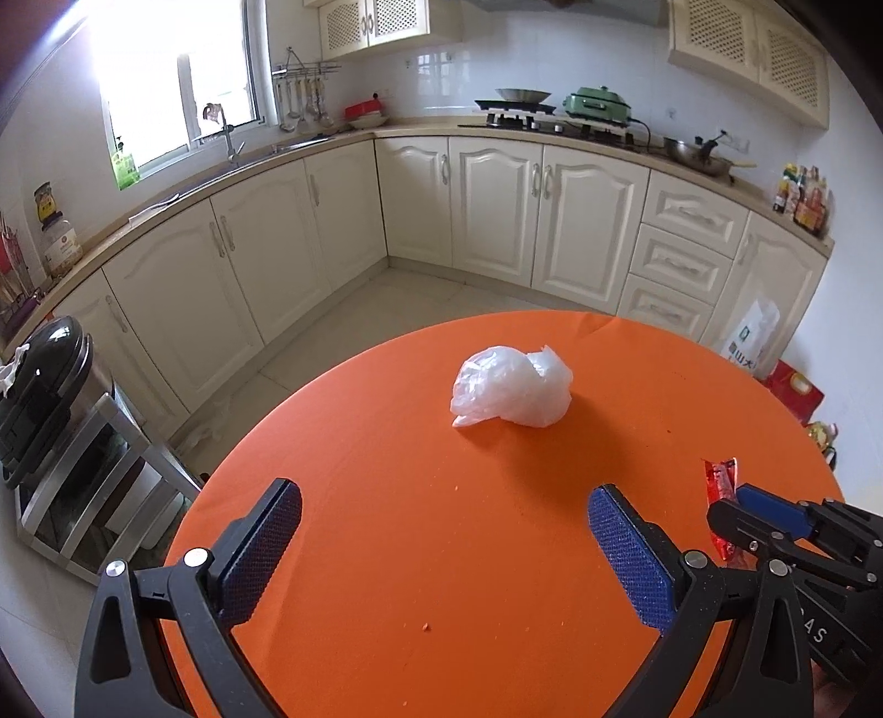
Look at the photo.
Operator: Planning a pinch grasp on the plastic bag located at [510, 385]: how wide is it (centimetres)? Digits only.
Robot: 4.2
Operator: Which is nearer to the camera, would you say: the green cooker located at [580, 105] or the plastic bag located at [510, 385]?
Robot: plastic bag
